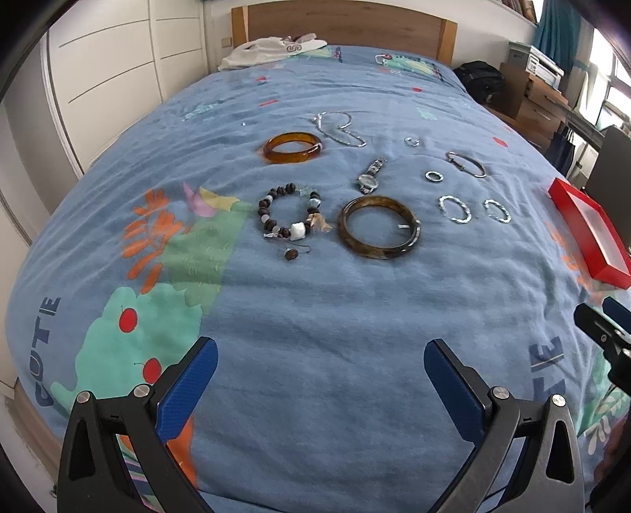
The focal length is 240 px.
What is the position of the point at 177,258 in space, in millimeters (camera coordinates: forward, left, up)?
(194, 130, 10)

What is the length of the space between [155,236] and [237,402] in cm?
18.5

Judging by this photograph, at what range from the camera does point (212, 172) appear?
0.263 metres

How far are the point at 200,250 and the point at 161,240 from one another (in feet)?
0.187

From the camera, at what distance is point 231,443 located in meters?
0.119

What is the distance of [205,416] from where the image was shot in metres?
0.127

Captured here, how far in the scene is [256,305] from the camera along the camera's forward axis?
17.1cm

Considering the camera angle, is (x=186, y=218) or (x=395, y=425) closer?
(x=395, y=425)

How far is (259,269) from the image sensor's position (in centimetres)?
18.9

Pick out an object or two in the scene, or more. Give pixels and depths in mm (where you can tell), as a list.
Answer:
- beaded bracelet [290,215]
- amber bangle [293,147]
- watch [371,175]: 266 mm
- dark brown bangle [378,226]
- silver chain [340,128]
- thin silver bangle [467,165]

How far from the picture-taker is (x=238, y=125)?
13.71 inches

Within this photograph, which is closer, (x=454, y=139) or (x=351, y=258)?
(x=351, y=258)

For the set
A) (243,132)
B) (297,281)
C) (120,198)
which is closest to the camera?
(297,281)

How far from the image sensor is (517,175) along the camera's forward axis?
0.311 metres

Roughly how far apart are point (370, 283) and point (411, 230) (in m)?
0.072

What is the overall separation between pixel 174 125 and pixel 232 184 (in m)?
0.341

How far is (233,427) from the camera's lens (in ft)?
0.409

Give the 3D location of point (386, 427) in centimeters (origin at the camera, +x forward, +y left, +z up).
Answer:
(12.5, -4.1, -9.9)
